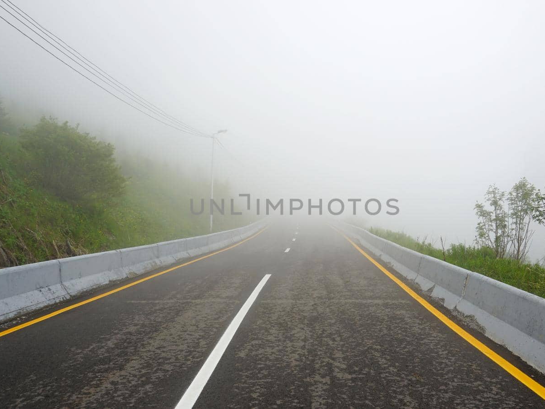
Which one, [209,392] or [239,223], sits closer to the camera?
[209,392]

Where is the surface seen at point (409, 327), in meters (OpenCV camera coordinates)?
(1.95, 1.74, 4.98)

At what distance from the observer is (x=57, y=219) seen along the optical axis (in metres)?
13.1

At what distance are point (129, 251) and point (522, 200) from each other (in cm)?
1272

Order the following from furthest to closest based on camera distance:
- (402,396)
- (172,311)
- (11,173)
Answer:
(11,173), (172,311), (402,396)

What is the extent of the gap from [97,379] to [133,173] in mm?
31639

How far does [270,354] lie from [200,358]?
758 mm

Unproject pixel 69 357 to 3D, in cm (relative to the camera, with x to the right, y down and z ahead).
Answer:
(-221, 168, 408)

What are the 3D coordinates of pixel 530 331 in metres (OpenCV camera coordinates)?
(2.89, 1.41, 3.86)

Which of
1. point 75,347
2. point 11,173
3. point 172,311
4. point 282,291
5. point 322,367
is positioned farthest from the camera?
point 11,173

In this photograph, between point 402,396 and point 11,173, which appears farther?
point 11,173

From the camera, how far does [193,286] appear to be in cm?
823

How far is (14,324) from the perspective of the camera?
17.6 ft

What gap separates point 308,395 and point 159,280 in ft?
22.2

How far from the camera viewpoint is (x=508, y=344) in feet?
13.5

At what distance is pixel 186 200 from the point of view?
3469cm

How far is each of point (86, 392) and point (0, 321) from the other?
10.5 ft

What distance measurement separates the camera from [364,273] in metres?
9.80

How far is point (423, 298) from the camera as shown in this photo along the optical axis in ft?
22.3

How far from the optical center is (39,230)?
11.8 metres

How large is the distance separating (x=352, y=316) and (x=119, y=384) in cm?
341

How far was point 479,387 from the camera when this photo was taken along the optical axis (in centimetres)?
313

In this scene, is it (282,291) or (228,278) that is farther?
(228,278)
